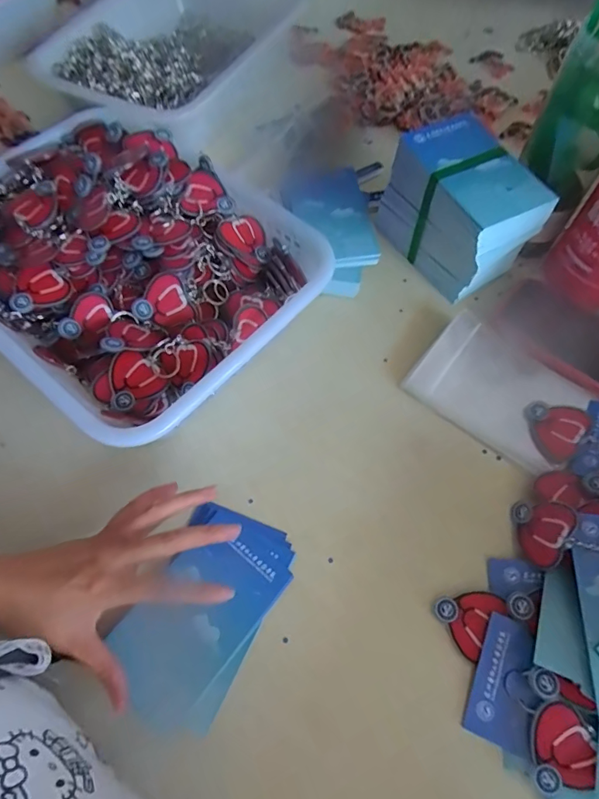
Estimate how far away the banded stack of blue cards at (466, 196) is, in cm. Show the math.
Opposite edges: (398, 143), (516, 259)
True size ≈ 16.6 cm
Size in the image = √((516 − 398)² + (259 − 143)²) = 165 px
Focal length ≈ 450 px
Depth = focal length × true size ÷ size in the image = 450 × 16.6 ÷ 165 = 45.3 cm
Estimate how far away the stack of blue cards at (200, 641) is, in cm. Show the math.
Opposite edges: (256, 520), (144, 721)
True size ≈ 17.6 cm
Size in the image = √((256 − 144)² + (721 − 520)²) = 230 px
Depth = focal length × true size ÷ size in the image = 450 × 17.6 ÷ 230 = 34.4 cm
